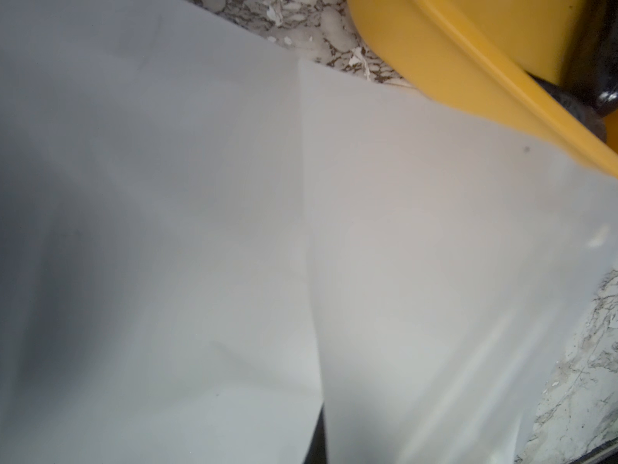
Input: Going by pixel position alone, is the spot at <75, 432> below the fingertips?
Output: yes
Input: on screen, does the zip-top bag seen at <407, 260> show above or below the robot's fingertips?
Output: above
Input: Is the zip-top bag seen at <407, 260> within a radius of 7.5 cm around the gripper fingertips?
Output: no
